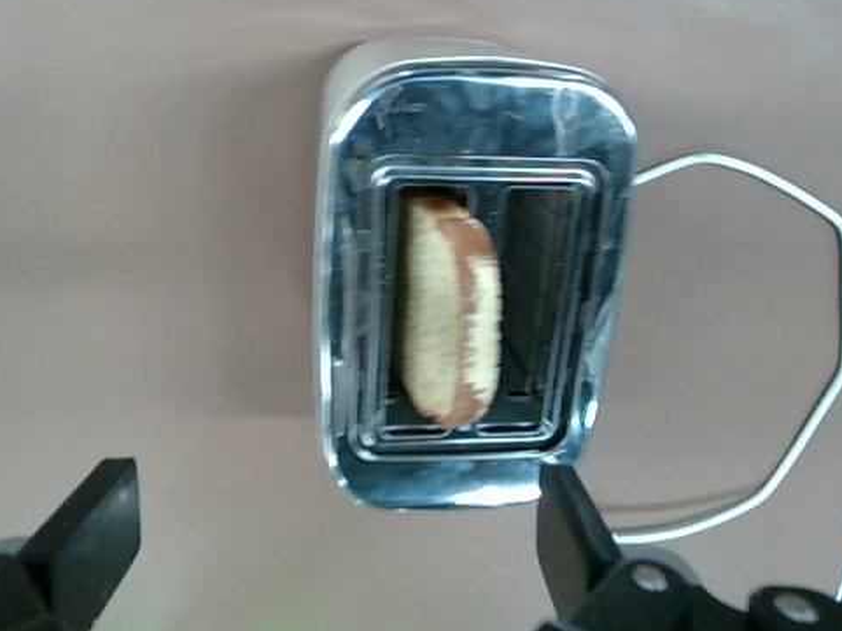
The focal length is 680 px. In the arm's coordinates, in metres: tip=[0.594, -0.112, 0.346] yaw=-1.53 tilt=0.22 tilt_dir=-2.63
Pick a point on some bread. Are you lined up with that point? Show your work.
Bread: pixel (450, 312)
Where the gripper would land: (327, 248)
Error right in the picture ≈ 0.053 m
Error up in the picture ≈ -0.022 m
Picture right, in the arm's axes = (cos(yaw), sin(yaw)) = (cos(-1.53), sin(-1.53)) = (0.041, -0.999)
Picture up, in the arm's axes = (-sin(yaw), cos(yaw)) = (0.999, 0.041)
Move = error right * picture right + error up * picture up = 0.053 * (0.041, -0.999) + (-0.022) * (0.999, 0.041) = (-0.020, -0.054) m
New position = tip + move = (0.594, -0.112) + (-0.020, -0.054) = (0.574, -0.166) m
Distance to move = sqrt((-0.020)^2 + (-0.054)^2) = 0.058 m
Lined up (within 0.02 m)? 0.058 >= 0.02, so no
